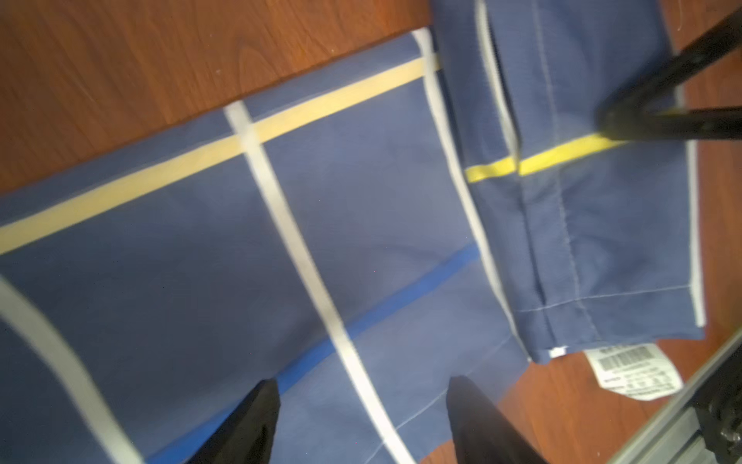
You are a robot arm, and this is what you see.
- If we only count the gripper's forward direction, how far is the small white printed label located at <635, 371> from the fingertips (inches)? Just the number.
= 2.0
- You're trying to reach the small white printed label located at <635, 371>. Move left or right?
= right
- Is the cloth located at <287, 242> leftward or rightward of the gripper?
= left
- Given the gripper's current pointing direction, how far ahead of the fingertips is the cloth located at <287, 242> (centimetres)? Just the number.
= 5.6
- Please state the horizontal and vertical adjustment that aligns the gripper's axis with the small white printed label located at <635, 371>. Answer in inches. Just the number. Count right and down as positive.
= 6.9, 2.4
